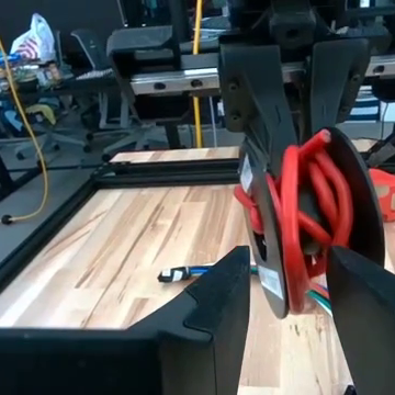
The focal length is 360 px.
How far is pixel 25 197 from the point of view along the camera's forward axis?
2837mm

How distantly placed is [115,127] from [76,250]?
255.2 centimetres

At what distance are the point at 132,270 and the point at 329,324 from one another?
0.861ft

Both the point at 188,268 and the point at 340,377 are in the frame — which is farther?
the point at 188,268

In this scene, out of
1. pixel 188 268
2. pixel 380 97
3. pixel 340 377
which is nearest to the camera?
pixel 380 97

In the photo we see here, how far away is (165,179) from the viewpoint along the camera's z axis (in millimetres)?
692

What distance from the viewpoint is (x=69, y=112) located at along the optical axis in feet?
11.561

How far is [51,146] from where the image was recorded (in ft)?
11.734

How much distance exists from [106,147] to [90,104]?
40.3 centimetres

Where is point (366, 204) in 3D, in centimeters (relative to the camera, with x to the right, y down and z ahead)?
(5.7, 0.2, 11.3)

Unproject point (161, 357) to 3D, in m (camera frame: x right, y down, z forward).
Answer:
(-0.004, 0.016, 0.037)

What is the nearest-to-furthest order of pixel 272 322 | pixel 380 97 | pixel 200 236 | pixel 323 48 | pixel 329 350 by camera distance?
pixel 323 48 < pixel 380 97 < pixel 329 350 < pixel 272 322 < pixel 200 236

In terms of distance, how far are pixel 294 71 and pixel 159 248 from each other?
374 mm

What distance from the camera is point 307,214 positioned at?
0.412ft

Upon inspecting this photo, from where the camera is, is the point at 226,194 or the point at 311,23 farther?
the point at 226,194

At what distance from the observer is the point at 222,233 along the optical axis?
0.523 metres

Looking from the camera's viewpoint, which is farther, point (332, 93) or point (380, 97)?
point (380, 97)

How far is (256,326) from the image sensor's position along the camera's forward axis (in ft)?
1.195

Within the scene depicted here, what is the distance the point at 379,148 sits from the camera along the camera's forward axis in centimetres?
56.3

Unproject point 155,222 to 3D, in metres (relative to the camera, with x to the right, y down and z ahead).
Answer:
(-0.065, 0.040, 0.585)

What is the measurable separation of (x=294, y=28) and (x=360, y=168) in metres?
0.095

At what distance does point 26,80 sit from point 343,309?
2336 mm

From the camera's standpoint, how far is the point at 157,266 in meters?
0.486
